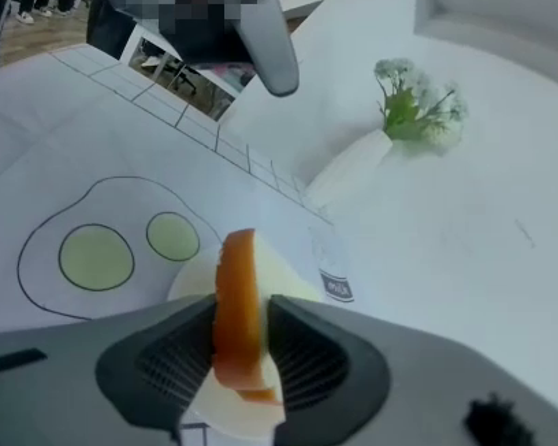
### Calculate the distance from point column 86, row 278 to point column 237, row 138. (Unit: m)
~0.349m.

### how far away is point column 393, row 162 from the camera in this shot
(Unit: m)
~0.419m.

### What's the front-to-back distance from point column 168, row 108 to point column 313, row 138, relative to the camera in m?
~0.368m.

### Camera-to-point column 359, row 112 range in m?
~0.523m.

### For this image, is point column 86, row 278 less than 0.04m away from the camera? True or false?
False.

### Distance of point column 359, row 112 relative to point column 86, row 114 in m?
~0.610m.

